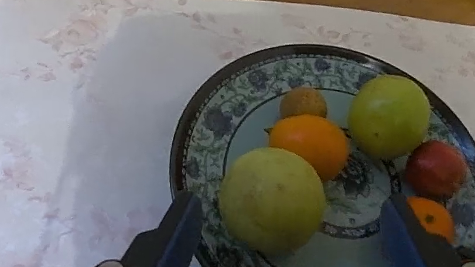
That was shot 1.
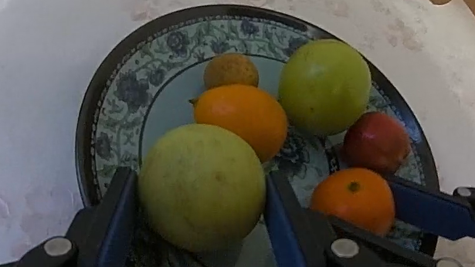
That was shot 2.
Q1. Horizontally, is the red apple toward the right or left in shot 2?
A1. right

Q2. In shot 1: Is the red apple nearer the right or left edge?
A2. right

